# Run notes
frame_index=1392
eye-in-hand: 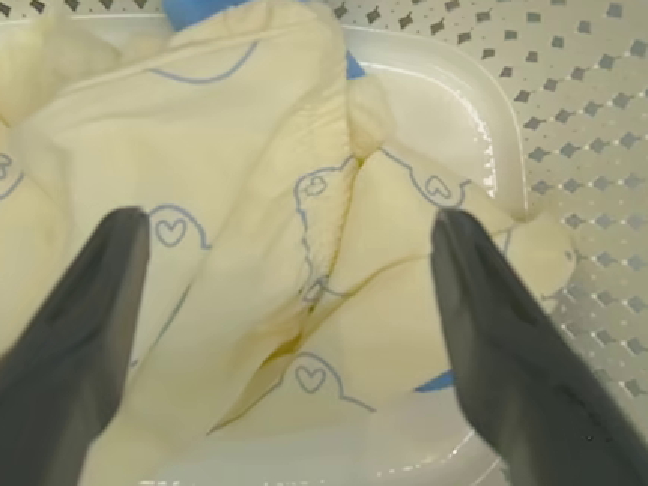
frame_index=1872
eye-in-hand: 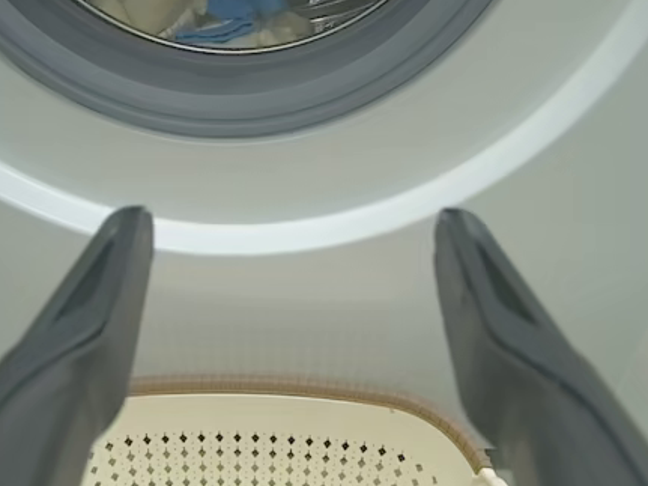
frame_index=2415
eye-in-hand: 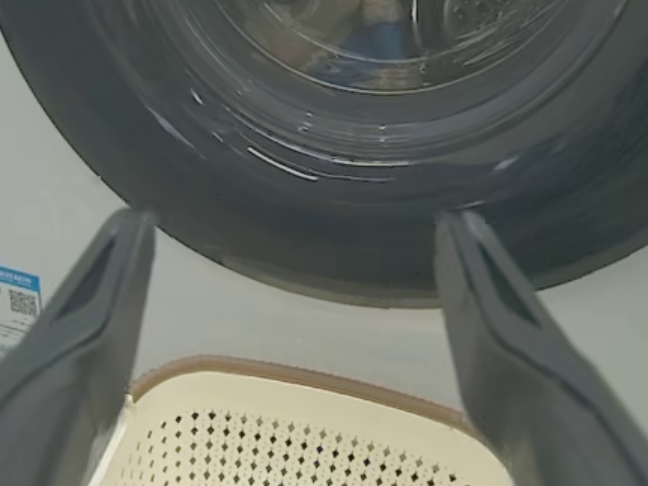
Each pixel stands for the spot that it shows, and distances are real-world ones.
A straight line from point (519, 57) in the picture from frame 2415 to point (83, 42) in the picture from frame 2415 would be 27.9 cm long.
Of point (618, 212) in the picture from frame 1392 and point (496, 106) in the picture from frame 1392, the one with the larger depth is point (496, 106) in the picture from frame 1392.
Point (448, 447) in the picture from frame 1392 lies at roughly 26.9 cm from the camera.
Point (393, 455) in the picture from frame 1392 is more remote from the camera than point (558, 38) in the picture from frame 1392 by 7.4 cm.
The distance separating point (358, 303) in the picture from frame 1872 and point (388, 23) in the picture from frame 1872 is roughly 19.1 cm.
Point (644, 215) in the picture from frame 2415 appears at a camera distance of 42.7 cm.
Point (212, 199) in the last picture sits 49.2 cm from the camera.
